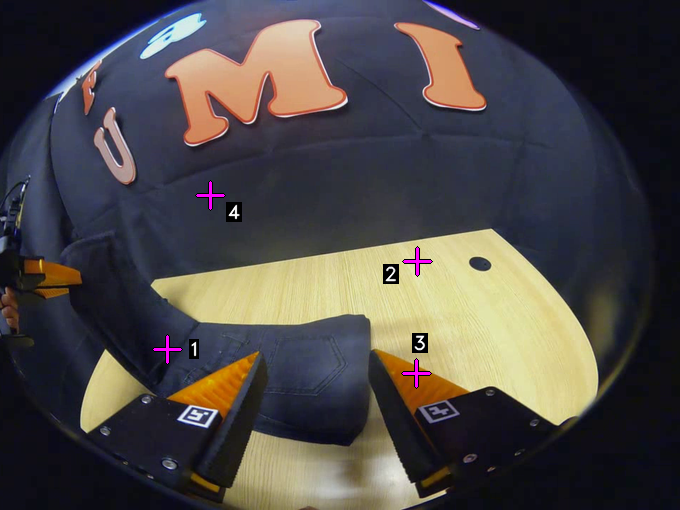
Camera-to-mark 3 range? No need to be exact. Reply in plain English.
It's roughly 11 centimeters from the lens.
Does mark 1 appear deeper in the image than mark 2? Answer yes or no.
no
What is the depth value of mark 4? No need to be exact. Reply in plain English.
Roughly 44 centimeters.
